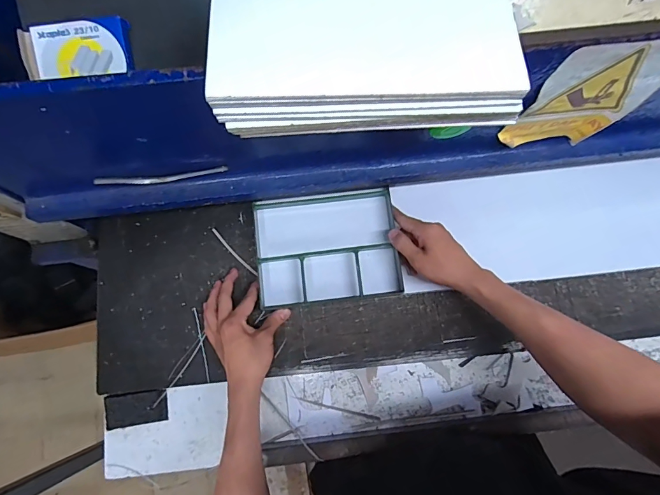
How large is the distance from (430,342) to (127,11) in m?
0.526

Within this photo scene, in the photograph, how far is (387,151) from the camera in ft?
1.604

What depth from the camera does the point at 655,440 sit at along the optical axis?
359mm

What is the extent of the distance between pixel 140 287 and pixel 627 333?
72.3cm

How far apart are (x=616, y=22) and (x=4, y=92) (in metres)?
0.479

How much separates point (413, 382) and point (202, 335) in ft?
1.042

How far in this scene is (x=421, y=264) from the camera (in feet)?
1.733

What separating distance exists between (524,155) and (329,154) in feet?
0.798

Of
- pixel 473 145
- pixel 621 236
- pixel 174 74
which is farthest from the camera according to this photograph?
pixel 621 236

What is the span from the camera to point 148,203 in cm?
48.4

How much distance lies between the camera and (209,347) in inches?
22.57

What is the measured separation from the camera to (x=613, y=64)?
342mm

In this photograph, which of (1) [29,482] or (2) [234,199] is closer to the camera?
(2) [234,199]

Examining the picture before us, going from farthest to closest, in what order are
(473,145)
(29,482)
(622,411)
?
(29,482) > (473,145) > (622,411)

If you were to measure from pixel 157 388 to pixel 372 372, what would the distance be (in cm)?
31.2

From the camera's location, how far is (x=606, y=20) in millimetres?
319

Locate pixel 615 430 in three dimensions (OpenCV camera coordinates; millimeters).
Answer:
(287, 184, 398)

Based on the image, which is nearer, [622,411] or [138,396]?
[622,411]

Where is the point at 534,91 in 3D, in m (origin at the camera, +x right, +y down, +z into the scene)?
(0.191, -0.146, 0.370)

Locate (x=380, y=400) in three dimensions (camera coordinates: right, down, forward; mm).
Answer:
(74, 225, 582)

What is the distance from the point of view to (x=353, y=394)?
58.4 centimetres

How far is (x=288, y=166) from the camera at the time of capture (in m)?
0.482

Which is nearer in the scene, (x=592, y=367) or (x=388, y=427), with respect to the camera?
(x=592, y=367)
